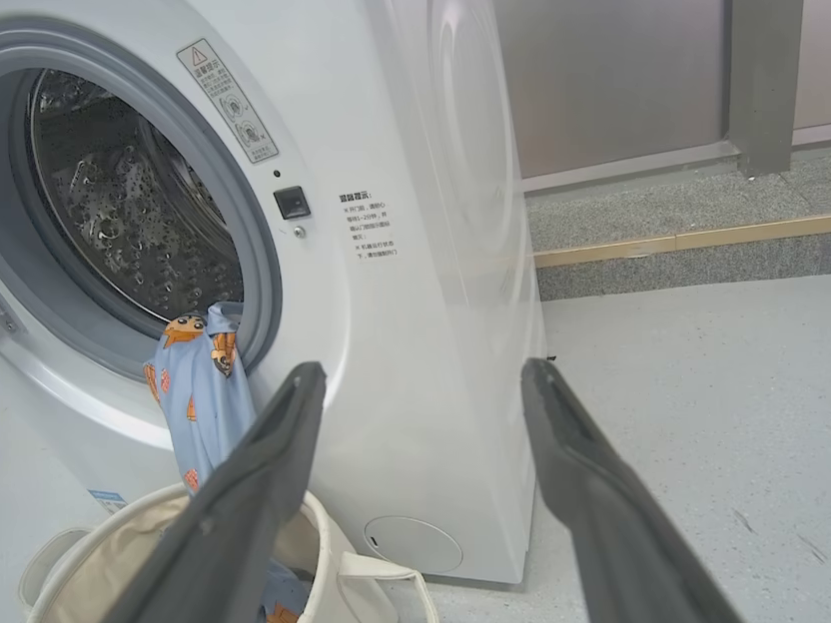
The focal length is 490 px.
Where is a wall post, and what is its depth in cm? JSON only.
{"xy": [761, 46], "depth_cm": 91.7}
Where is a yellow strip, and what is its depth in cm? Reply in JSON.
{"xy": [787, 227], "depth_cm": 87.4}
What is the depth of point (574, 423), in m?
0.091
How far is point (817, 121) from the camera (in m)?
1.008
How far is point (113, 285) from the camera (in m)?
0.562
